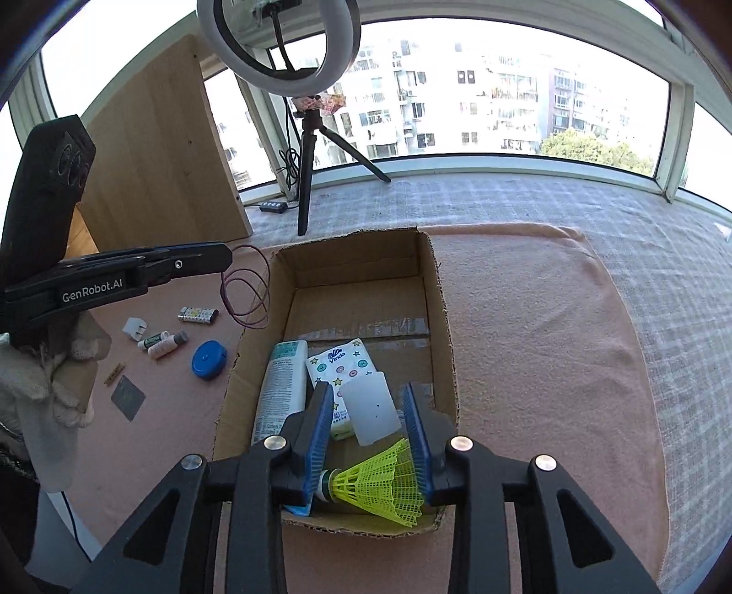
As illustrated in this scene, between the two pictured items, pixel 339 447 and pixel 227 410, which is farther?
pixel 339 447

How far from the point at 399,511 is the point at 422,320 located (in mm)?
178

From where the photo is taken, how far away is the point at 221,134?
43.7 cm

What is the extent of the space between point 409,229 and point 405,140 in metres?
0.315

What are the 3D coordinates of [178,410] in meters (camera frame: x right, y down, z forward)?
(-0.229, 0.113, 0.274)

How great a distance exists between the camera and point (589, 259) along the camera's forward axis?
0.275 metres

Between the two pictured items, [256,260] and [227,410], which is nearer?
[227,410]

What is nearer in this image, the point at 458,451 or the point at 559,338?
the point at 458,451

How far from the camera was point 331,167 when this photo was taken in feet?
1.691

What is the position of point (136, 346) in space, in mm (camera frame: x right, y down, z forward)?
(-393, 50, 361)

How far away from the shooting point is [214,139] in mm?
335

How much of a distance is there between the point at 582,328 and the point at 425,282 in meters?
0.179

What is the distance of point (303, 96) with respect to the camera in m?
0.281

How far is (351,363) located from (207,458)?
18.7 cm

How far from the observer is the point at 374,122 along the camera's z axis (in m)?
0.436

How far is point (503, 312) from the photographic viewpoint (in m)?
0.267

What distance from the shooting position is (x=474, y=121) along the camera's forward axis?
40.6cm

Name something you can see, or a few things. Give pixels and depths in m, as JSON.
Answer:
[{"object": "cardboard box", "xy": [435, 293], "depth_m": 0.233}]
